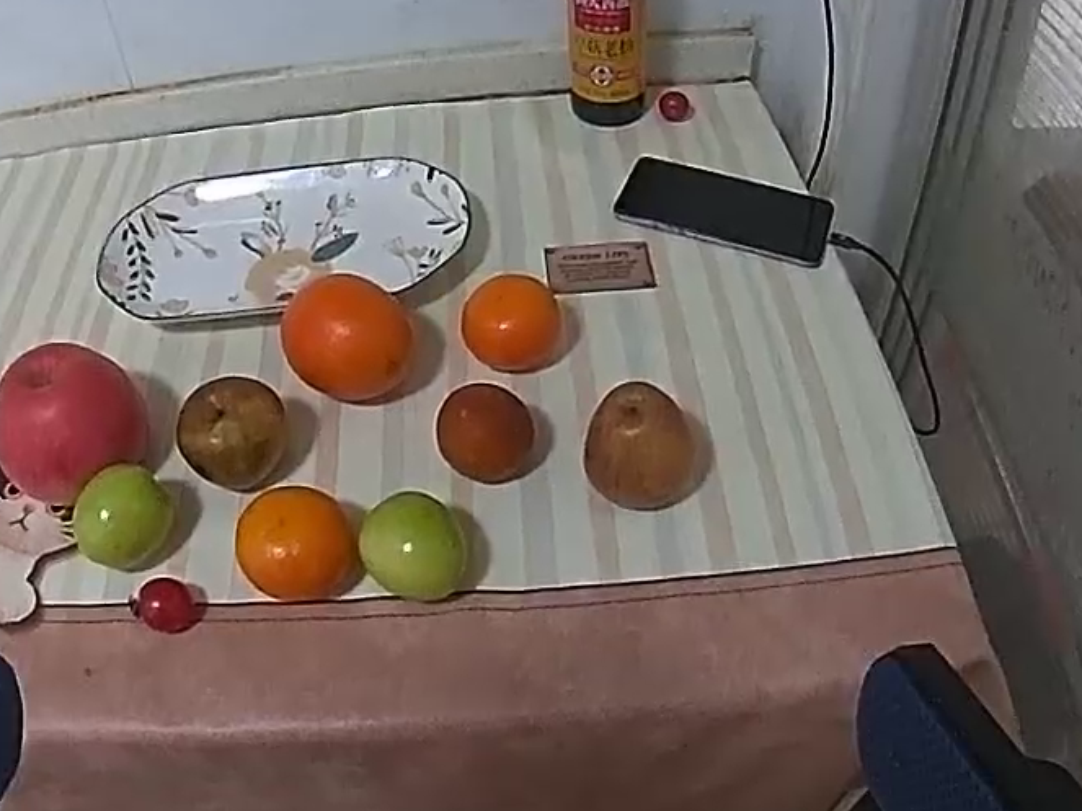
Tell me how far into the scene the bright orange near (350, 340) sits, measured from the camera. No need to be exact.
61 centimeters.
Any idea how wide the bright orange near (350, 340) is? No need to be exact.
9 centimeters.
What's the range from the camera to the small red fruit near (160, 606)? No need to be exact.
53 centimeters.
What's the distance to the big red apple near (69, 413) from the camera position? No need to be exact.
57 centimeters.
